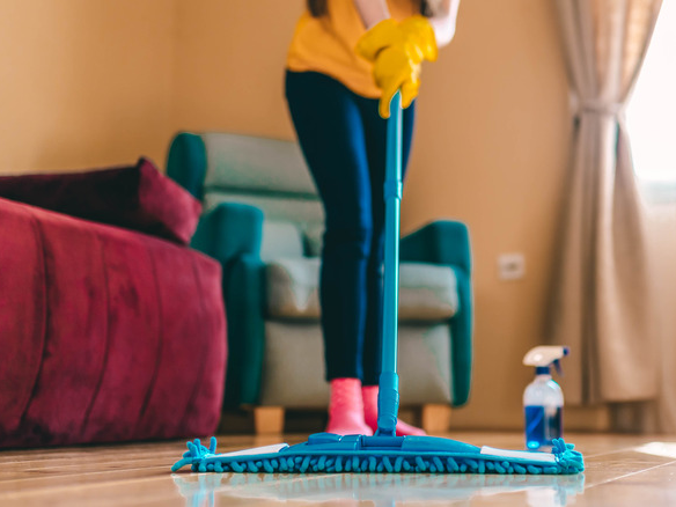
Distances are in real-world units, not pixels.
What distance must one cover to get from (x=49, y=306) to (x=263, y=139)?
1.96 meters

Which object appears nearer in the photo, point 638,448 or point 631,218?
point 638,448

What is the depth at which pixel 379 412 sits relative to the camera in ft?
3.08

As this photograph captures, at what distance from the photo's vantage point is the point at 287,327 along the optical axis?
230 centimetres

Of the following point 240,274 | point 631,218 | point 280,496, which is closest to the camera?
point 280,496

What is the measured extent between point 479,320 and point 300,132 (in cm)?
168

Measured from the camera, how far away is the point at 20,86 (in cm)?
296

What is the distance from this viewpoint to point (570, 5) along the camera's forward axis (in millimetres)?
2955

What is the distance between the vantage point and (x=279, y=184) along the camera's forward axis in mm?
3185

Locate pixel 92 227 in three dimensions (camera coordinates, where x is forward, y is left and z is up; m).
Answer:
(1.54, 0.46, 0.05)

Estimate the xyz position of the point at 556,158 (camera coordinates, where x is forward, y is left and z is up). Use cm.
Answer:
(301, -81, 35)

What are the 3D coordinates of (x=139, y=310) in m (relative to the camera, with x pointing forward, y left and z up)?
(1.58, 0.38, -0.11)

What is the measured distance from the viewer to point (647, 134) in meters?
2.82

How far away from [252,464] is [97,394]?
67 centimetres

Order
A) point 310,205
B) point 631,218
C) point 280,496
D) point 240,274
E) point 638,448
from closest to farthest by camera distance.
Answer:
point 280,496 < point 638,448 < point 240,274 < point 631,218 < point 310,205

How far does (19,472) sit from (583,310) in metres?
2.20

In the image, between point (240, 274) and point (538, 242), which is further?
point (538, 242)

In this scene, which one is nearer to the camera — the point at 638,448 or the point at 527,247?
the point at 638,448

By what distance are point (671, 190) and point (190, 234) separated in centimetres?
172

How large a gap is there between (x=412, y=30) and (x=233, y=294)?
131cm

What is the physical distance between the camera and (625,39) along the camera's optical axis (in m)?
2.83

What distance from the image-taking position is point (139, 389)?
1.57 m

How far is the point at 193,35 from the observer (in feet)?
12.5
